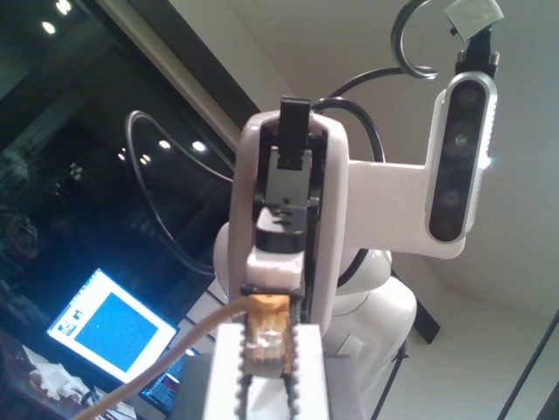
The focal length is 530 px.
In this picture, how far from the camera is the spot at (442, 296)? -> approx. 357.9 cm
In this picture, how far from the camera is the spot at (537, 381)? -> approx. 285.5 cm
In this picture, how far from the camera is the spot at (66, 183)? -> approx. 279.8 cm
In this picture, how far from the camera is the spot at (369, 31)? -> approx. 221.0 cm
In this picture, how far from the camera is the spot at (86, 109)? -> approx. 282.1 cm
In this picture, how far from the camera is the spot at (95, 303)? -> approx. 210.0 cm
